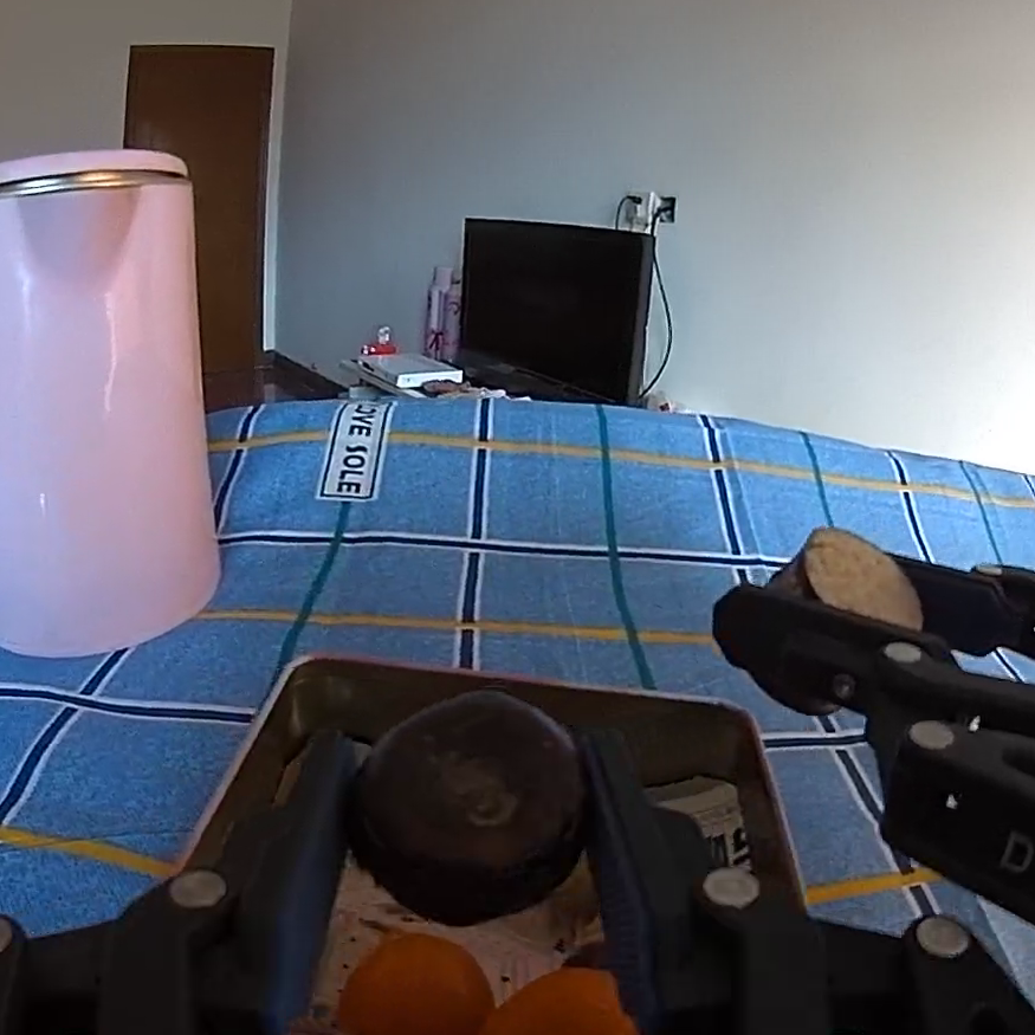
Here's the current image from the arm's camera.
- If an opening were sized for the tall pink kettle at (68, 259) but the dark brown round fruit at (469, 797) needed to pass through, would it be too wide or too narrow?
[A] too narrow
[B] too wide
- [B]
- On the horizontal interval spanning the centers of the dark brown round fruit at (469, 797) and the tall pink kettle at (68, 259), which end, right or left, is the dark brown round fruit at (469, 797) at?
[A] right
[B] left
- [A]
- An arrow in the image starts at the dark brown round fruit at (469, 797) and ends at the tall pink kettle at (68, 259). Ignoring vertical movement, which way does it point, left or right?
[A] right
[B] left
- [B]
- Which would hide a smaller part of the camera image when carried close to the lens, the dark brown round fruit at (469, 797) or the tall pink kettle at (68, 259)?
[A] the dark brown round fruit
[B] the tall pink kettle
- [A]
